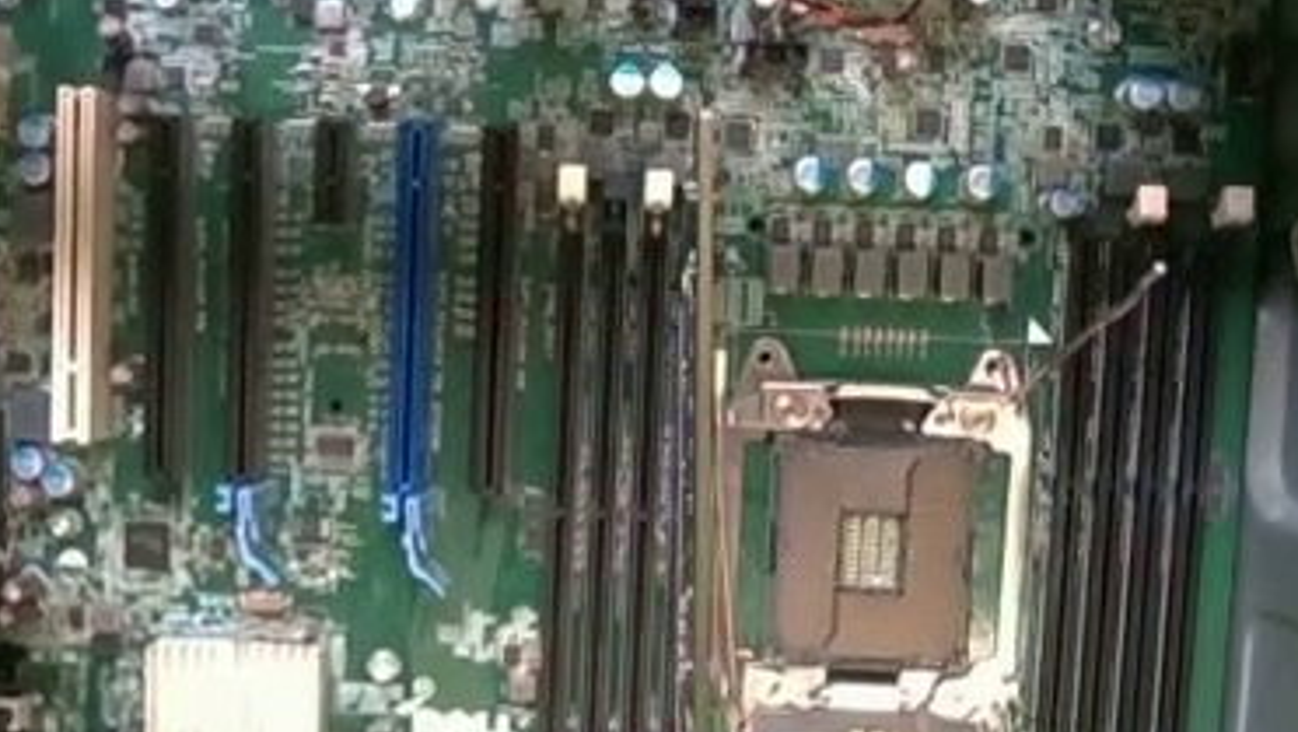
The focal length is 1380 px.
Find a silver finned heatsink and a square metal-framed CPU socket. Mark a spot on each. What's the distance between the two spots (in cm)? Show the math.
Silver finned heatsink: at (232, 723), depth ≈ 34.2 cm
Square metal-framed CPU socket: at (879, 555), depth ≈ 34.4 cm
Difference across the image ≈ 16.7 cm
Depth difference = 34.4 − 34.2 = 0.2 cm
Total distance = √(difference across the image² + depth difference²) = √(16.7² + 0.2²) = 16.7 cm
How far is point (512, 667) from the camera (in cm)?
34.9
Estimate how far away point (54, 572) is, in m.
0.351
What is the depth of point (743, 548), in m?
0.344
